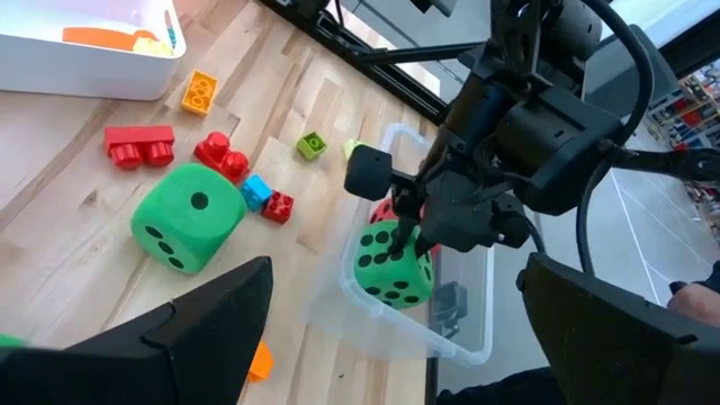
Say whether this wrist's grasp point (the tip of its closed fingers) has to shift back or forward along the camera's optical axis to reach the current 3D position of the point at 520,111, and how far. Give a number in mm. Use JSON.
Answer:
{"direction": "forward", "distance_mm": 150}

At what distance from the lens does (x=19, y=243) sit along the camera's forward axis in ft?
1.03

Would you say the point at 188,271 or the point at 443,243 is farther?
the point at 188,271

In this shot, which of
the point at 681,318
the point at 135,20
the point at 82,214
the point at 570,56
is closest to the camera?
the point at 681,318

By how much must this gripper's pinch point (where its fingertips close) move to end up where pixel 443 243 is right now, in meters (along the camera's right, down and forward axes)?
(0.055, 0.012, 0.187)

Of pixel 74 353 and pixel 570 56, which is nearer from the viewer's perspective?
pixel 74 353

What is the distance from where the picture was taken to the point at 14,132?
0.35 metres

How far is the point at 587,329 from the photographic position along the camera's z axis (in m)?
0.08

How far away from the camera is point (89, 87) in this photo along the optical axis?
1.276ft

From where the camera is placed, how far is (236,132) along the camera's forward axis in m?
0.50

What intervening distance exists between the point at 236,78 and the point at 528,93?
0.43 metres

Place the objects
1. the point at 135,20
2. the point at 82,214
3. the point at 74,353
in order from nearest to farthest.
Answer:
the point at 74,353
the point at 82,214
the point at 135,20

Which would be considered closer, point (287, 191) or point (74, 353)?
point (74, 353)

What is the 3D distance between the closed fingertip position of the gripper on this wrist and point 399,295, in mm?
318

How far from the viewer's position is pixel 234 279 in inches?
3.44

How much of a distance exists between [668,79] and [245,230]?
2.32 meters

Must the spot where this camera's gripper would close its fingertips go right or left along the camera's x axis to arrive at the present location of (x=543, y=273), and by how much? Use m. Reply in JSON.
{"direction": "right", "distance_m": 0.036}

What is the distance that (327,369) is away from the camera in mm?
418

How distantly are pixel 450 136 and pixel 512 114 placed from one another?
0.195 ft

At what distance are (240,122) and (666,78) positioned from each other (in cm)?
225.5

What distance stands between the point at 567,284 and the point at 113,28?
570 millimetres

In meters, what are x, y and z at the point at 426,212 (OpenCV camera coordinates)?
(0.054, 0.005, 0.307)

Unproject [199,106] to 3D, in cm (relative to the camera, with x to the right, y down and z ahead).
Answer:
(-20.6, -12.6, 45.8)

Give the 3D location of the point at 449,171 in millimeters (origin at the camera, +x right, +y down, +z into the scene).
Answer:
(74, -30, 315)

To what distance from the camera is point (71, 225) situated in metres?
0.34

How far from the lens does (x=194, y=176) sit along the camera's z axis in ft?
1.14

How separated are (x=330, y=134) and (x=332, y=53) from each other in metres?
0.21
